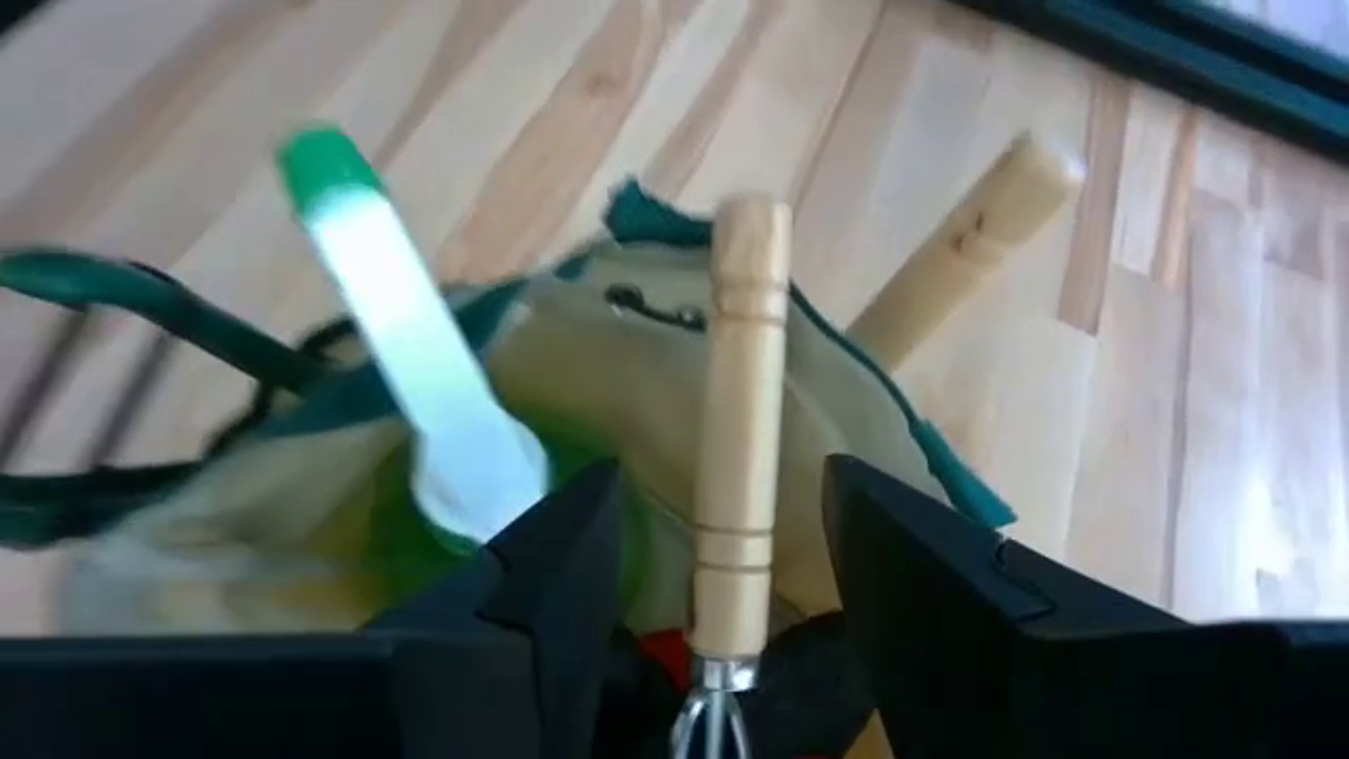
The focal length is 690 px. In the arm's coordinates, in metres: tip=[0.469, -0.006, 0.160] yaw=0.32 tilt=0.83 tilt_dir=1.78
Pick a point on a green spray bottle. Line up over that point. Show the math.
Green spray bottle: pixel (401, 336)
Where the gripper would land: (698, 546)
Gap right in the picture ≈ -0.055 m
Gap up in the picture ≈ 0.025 m
Picture right, in the arm's axes = (cos(yaw), sin(yaw)) = (cos(0.32), sin(0.32)) = (0.949, 0.315)
Picture up, in the arm's axes = (-sin(yaw), cos(yaw)) = (-0.315, 0.949)
Move = gap right * picture right + gap up * picture up = -0.055 * (0.949, 0.315) + 0.025 * (-0.315, 0.949) = (-0.060, 0.006) m
Target = tip + move = (0.469, -0.006) + (-0.060, 0.006) = (0.409, 0.000) m
Length of the move = sqrt((-0.060)^2 + 0.006^2) = 0.060 m
Lined up already (within 0.02 m)? 0.060 >= 0.02, so no
